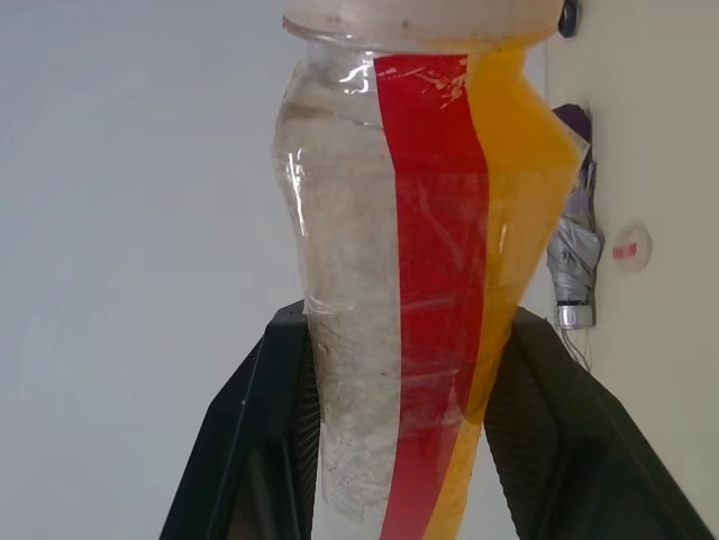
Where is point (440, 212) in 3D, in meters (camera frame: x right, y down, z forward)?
(0.011, -0.008, 0.062)

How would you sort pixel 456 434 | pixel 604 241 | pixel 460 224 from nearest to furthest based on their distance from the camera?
1. pixel 460 224
2. pixel 456 434
3. pixel 604 241

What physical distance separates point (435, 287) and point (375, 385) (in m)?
0.02

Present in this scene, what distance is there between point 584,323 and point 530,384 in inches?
17.01

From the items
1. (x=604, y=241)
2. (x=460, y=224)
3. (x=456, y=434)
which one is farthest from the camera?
(x=604, y=241)

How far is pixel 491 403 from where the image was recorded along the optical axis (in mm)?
79

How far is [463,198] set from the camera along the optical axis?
0.200 ft

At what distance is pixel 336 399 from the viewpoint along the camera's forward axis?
0.08m

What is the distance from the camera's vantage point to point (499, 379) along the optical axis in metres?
0.07

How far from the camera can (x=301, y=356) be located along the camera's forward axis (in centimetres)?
6.9

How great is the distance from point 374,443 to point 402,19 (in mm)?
72

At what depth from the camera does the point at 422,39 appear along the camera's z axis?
60 millimetres

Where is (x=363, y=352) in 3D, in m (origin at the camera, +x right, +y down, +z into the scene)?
(0.000, 0.013, 0.074)

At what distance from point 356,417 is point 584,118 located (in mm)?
491

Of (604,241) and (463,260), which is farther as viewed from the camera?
(604,241)

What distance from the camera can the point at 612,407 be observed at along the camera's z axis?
0.07 meters

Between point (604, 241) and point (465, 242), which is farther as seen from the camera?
point (604, 241)

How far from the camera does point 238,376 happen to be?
0.222ft

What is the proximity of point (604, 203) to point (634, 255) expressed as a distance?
0.08 m

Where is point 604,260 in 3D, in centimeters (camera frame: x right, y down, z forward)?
(23.9, -1.1, 43.2)

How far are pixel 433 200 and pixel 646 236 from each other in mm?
376

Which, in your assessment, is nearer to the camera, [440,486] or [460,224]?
[460,224]

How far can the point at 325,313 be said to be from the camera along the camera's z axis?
2.88 inches
